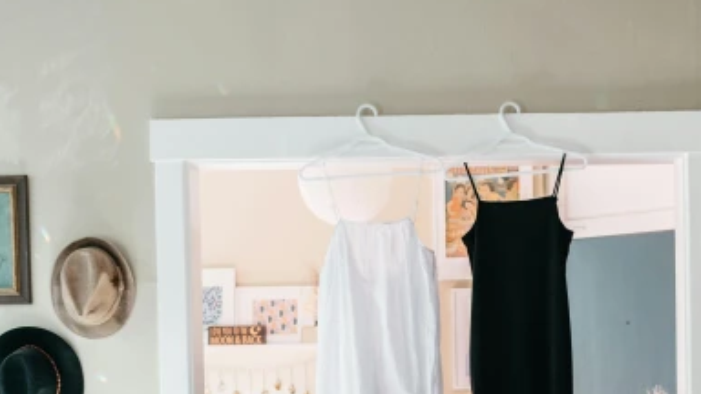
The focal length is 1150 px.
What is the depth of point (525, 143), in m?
3.24
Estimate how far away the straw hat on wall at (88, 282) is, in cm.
324.8
